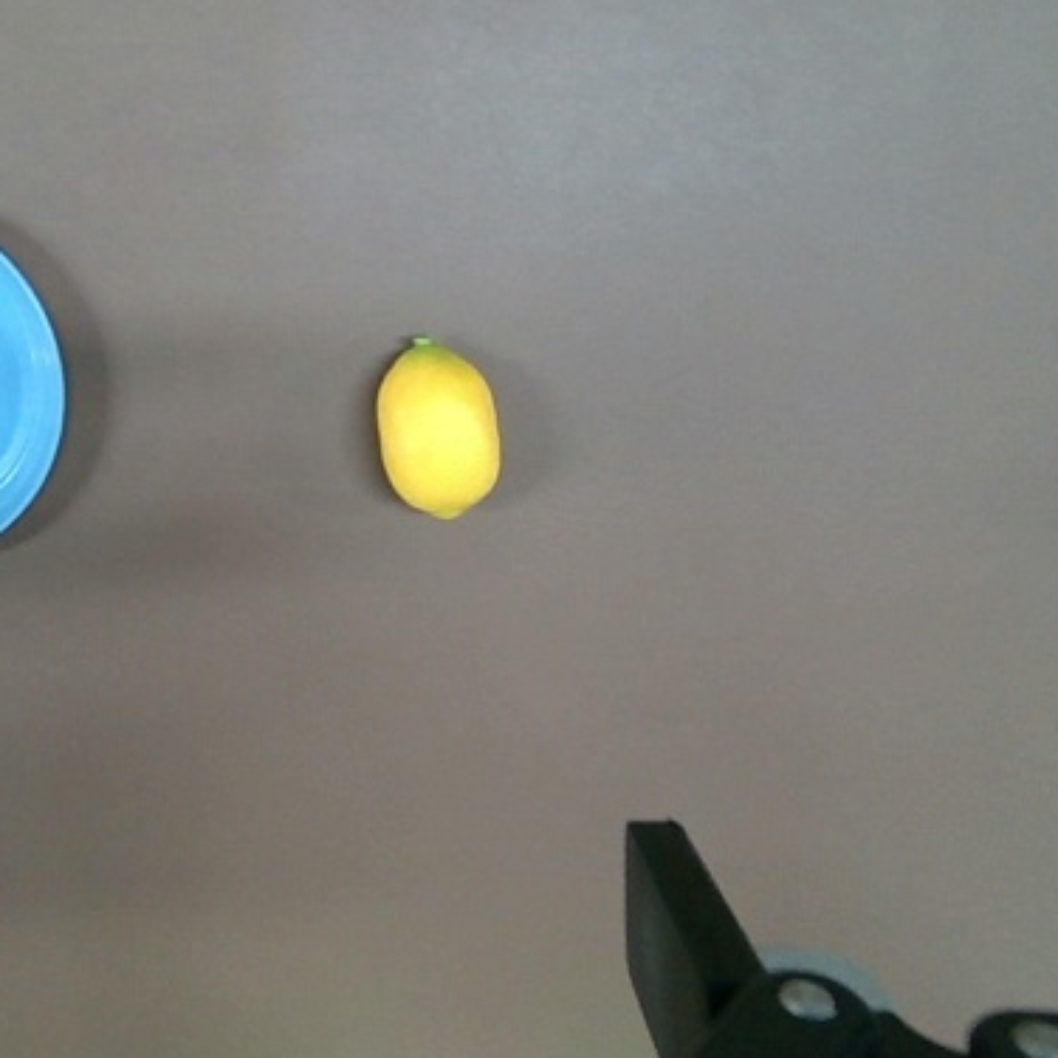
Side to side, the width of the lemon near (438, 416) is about 2.3 inches.
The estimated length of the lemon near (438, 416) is 3.4 inches.
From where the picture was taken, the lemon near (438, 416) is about 20.9 inches away.
